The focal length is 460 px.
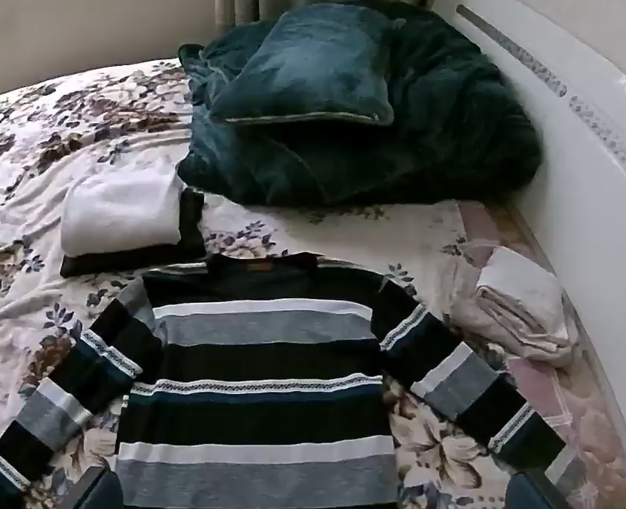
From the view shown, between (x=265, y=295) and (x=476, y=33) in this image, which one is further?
(x=476, y=33)

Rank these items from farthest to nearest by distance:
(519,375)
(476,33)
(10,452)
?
(476,33) → (519,375) → (10,452)

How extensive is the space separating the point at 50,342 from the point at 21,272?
0.772 feet

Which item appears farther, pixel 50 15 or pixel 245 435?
pixel 50 15

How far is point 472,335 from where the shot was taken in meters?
0.846

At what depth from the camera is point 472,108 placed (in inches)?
41.62

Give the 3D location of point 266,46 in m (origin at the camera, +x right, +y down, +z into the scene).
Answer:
(-0.128, -0.599, 1.204)

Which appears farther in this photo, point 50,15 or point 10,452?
point 50,15

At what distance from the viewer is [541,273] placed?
94.5 centimetres

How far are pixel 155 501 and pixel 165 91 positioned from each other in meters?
1.345

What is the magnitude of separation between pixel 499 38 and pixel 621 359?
1.047m

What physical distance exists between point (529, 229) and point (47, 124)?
155.6 cm

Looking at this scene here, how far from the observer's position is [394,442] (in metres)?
0.683

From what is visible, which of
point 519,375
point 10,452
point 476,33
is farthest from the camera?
point 476,33

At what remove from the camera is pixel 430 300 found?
35.41 inches

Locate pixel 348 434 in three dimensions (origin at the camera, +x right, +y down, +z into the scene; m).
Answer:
(0.055, 0.274, 0.661)

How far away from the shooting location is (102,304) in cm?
85.0

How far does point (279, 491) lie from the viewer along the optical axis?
588 mm

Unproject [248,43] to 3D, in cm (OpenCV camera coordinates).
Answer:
(-20.6, -69.7, 137.0)

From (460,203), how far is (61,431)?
41.15 inches

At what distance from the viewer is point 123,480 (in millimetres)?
570

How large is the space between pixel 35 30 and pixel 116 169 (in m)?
1.251

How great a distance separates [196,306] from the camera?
2.739 feet
